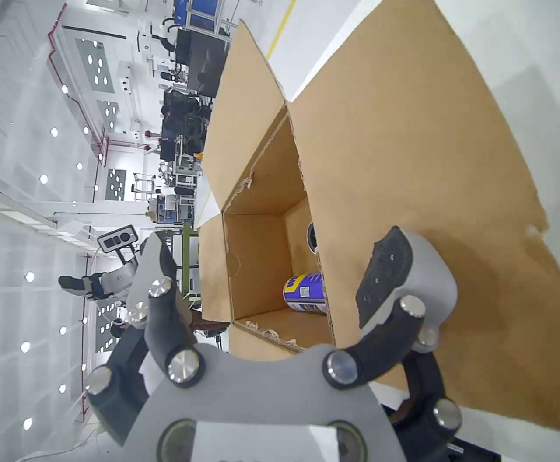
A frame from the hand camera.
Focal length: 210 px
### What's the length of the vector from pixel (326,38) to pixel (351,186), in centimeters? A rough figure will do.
It's about 167 cm.

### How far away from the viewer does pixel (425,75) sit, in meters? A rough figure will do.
Approximately 0.10 m.

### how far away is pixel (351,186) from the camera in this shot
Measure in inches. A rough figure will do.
Estimated at 6 in.

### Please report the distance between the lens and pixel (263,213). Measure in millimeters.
Roughly 521 mm.

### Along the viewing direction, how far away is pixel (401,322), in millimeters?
I'd say 63 mm.

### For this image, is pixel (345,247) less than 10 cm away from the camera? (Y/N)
N

